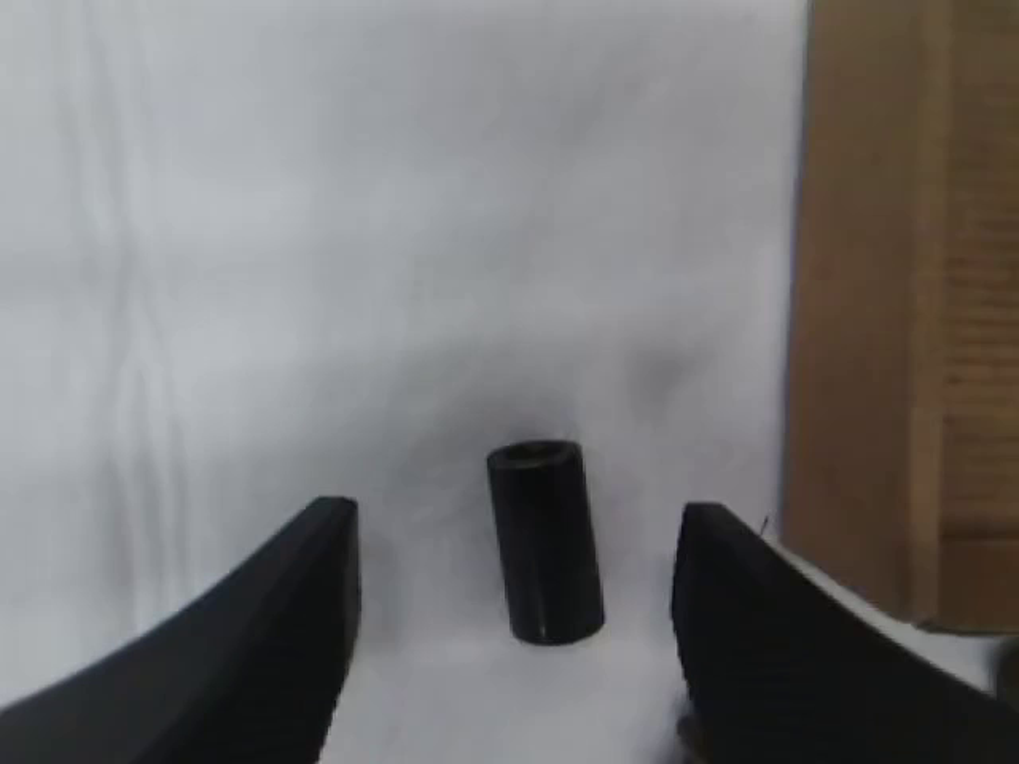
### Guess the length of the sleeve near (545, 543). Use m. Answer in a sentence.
At full length, the sleeve near (545, 543) measures close to 0.038 m.

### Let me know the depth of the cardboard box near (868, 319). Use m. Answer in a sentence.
From where the picture was taken, the cardboard box near (868, 319) is about 0.135 m away.

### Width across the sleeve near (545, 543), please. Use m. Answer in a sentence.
In reality, the sleeve near (545, 543) is 0.019 m wide.

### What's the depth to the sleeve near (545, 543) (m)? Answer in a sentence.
The image puts the sleeve near (545, 543) at a depth of 0.147 m.

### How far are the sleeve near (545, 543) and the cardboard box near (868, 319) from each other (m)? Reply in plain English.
Straight-line distance, the sleeve near (545, 543) to the cardboard box near (868, 319): 0.070 m.

